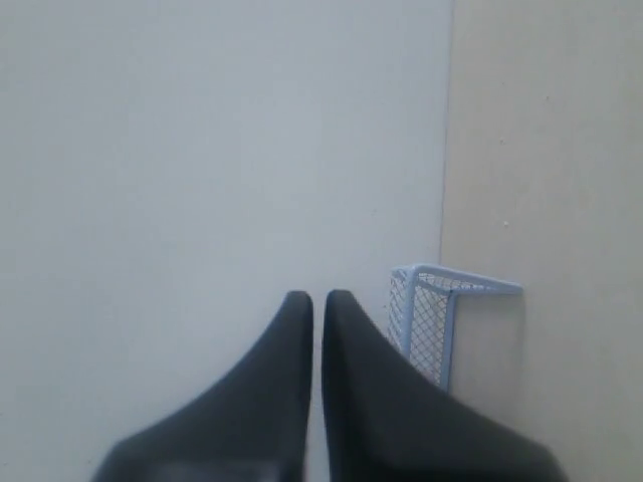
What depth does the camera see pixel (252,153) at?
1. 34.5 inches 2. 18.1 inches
2
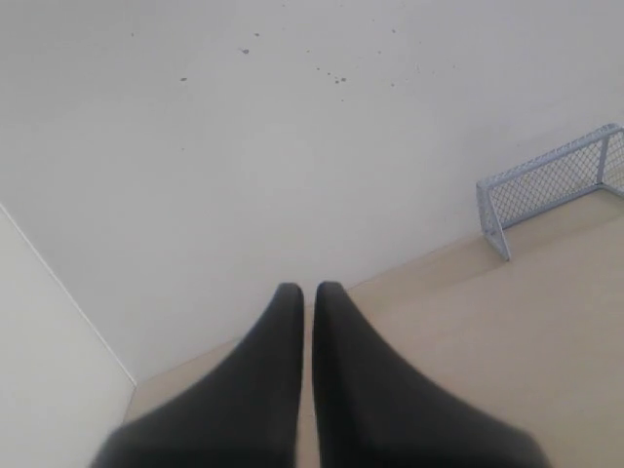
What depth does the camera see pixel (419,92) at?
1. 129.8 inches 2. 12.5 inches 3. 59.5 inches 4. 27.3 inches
4
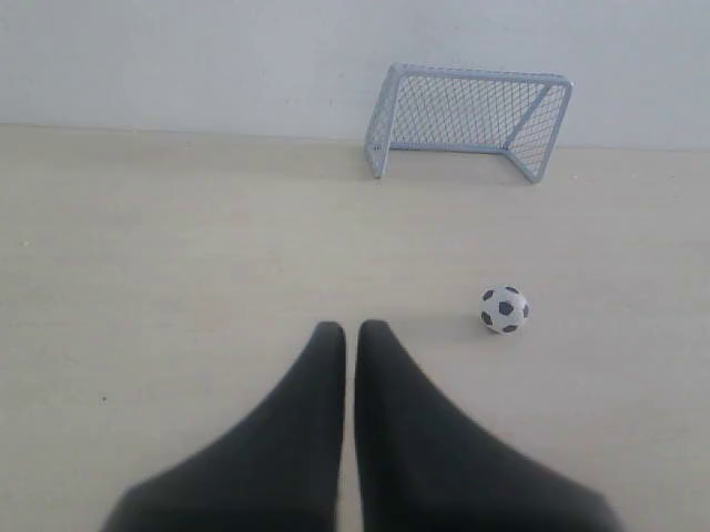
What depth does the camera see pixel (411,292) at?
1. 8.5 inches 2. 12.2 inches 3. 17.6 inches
3
